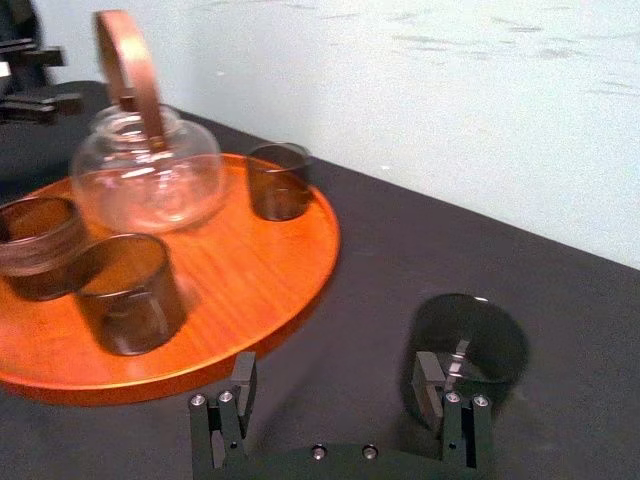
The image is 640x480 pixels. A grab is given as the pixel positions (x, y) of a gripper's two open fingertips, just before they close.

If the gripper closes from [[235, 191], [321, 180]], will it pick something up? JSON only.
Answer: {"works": true}

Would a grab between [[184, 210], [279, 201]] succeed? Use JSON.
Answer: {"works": false, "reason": "finger_hits_object"}

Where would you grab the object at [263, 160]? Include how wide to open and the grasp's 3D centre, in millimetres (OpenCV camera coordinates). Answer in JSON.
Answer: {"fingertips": [[236, 182], [319, 180]], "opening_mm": 86, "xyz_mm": [-45, -67, 409]}

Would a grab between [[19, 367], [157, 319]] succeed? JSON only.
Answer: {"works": false, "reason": "finger_hits_object"}

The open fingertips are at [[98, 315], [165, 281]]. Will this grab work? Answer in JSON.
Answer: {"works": false, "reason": "too_narrow"}

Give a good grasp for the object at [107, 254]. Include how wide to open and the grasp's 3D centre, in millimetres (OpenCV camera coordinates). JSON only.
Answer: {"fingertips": [[60, 314], [189, 269]], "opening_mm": 87, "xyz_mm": [-136, 31, 276]}

